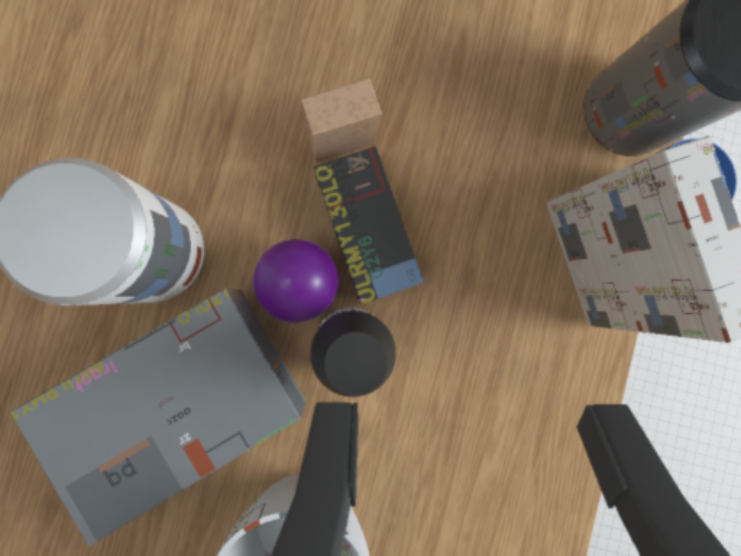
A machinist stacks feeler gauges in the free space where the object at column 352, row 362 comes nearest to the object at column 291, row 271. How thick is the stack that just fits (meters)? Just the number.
0.004
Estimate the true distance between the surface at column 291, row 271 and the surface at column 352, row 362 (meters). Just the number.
0.090
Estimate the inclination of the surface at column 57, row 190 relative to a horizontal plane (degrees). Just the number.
0
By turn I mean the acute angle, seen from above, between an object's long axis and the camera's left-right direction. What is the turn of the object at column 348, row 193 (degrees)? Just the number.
71
